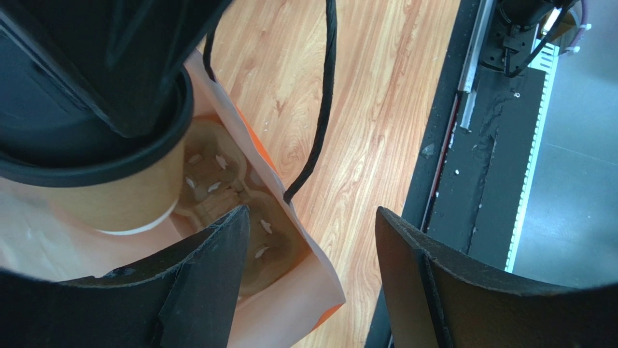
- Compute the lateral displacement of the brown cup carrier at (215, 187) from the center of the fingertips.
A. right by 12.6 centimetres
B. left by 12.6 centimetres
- B
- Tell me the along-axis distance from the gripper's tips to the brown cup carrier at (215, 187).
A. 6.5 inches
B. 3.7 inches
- A
